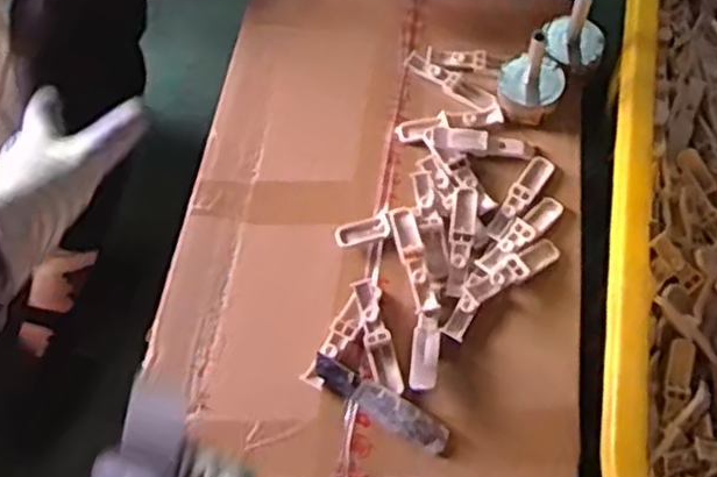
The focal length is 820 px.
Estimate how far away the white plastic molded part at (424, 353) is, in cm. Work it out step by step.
Edges: (428, 316), (421, 392)
Real span across the line of sight ≈ 6.5 cm
Span in pixels = √((428 − 421)² + (392 − 316)²) = 76 px
Distance = focal length × real span ÷ span in pixels = 820 × 6.5 ÷ 76 = 70.1 cm
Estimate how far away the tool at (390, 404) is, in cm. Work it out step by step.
Edges: (313, 367), (447, 445)
Real span across the line of sight ≈ 12.9 cm
Span in pixels = √((447 − 313)² + (445 − 367)²) = 155 px
Distance = focal length × real span ÷ span in pixels = 820 × 12.9 ÷ 155 = 68.2 cm
